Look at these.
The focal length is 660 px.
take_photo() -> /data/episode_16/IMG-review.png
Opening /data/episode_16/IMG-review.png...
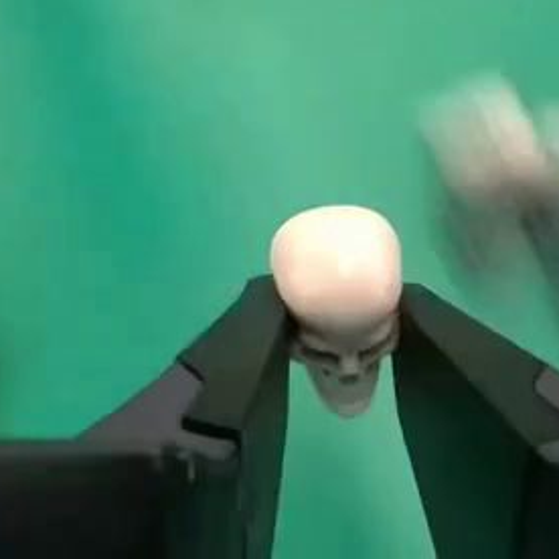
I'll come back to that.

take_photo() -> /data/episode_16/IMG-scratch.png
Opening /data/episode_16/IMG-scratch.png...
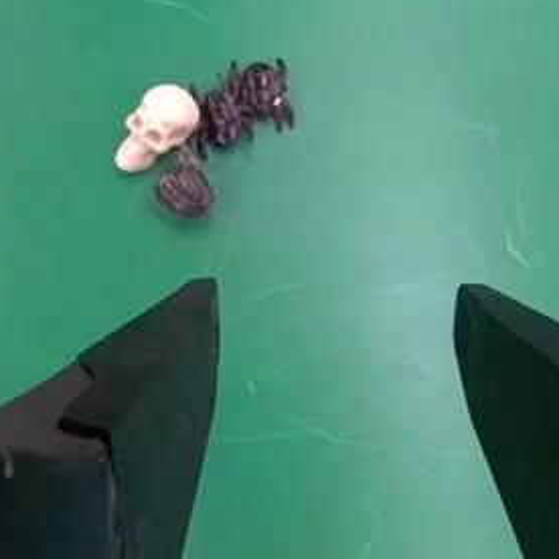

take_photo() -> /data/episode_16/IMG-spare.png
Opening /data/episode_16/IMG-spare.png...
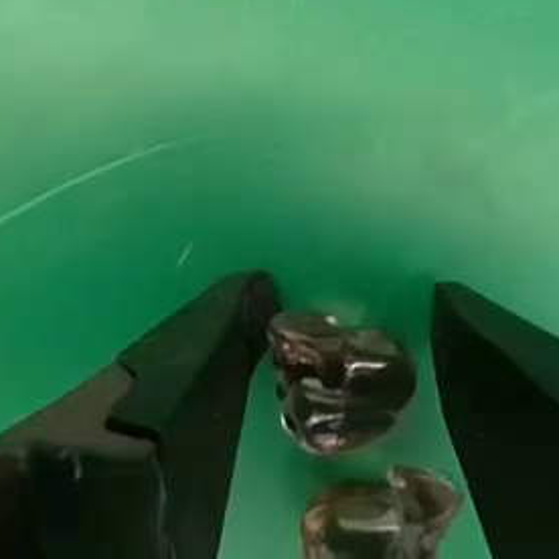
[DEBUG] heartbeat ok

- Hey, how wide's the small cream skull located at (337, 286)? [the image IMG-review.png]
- 1.5 cm
